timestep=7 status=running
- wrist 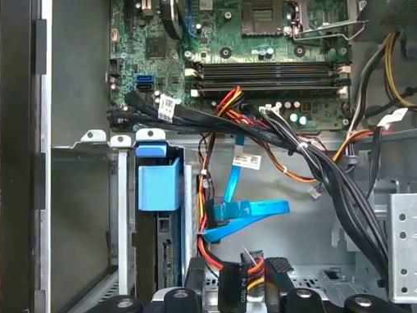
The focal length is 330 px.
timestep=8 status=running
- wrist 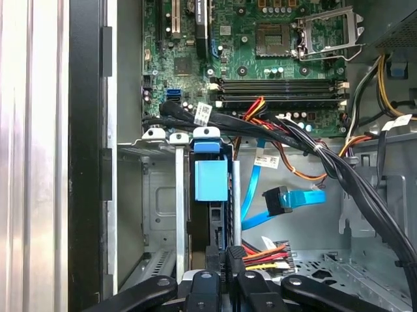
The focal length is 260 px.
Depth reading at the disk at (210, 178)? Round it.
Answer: Approx. 0.17 m.
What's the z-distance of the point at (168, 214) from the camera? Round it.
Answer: Approx. 0.32 m.
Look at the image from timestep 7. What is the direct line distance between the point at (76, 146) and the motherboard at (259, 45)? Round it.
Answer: Approx. 0.21 m.
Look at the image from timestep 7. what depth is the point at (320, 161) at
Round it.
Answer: Approx. 0.26 m.
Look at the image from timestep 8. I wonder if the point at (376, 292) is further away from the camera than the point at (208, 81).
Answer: No.
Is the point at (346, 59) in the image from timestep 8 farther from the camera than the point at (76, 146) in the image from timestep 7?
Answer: Yes.
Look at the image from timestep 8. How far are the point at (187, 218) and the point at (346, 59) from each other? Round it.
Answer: Approx. 0.26 m.
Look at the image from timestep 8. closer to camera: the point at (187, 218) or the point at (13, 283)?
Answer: The point at (187, 218).
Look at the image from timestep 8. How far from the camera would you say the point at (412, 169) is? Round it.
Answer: Approx. 0.21 m.
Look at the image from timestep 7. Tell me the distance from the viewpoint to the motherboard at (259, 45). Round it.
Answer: Approx. 0.33 m.
